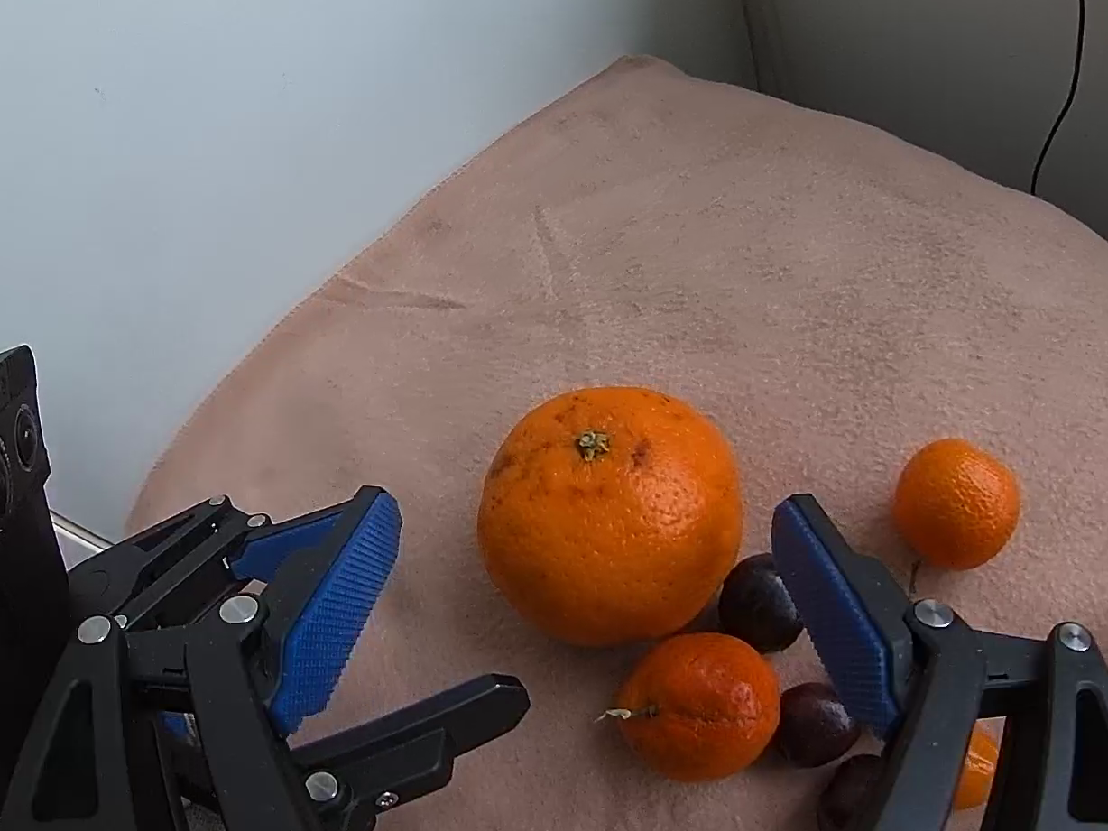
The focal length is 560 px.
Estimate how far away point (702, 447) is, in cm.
13.7
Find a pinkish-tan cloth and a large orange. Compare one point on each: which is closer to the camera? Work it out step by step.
Pinkish-tan cloth: at (850, 299), depth ≈ 19.0 cm
Large orange: at (610, 519), depth ≈ 12.3 cm
Depths: 12.3 < 19.0
Answer: large orange
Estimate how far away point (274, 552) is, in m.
0.15
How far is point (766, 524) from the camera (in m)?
0.16
